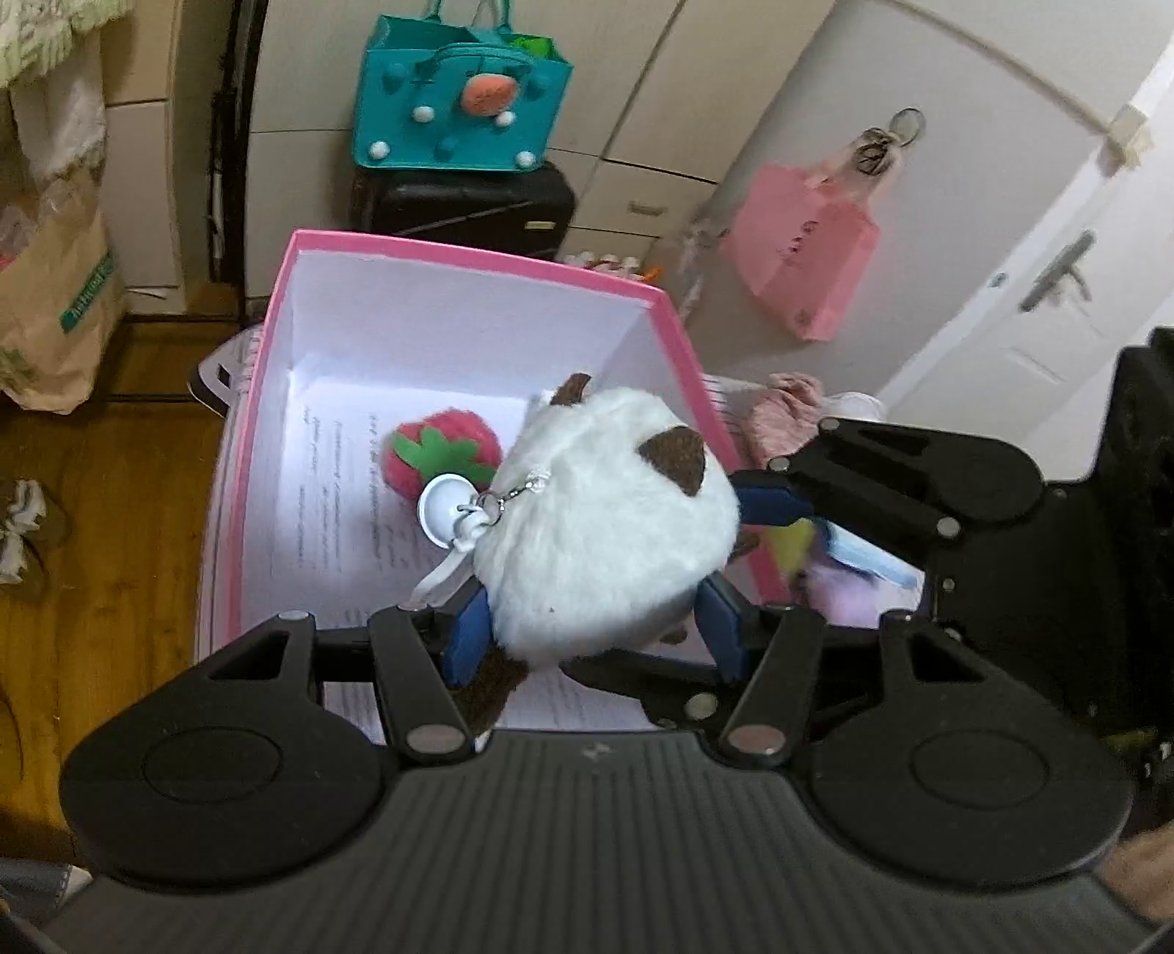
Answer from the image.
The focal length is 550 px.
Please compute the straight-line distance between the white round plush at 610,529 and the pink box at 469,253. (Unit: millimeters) Around 184 millimeters
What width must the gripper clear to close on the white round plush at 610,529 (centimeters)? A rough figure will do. Around 6 centimeters
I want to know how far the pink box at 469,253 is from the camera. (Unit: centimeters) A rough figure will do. Around 25 centimeters
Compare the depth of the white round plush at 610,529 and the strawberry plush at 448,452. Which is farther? The strawberry plush
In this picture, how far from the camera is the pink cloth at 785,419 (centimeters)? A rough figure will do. Around 39 centimeters
